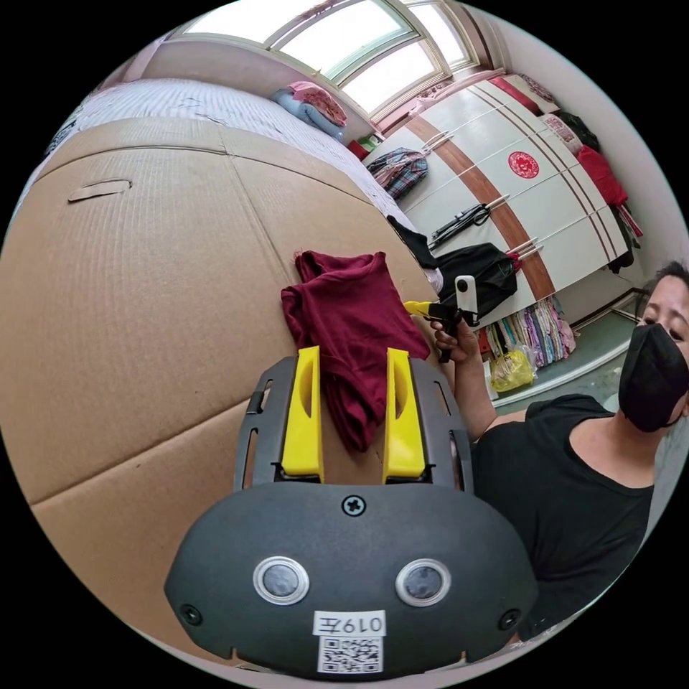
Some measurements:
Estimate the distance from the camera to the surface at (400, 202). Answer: ~225.3cm
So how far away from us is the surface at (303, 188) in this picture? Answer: ~48.6cm
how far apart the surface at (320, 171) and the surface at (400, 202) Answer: ~217.0cm
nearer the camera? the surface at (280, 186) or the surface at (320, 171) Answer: The surface at (280, 186)
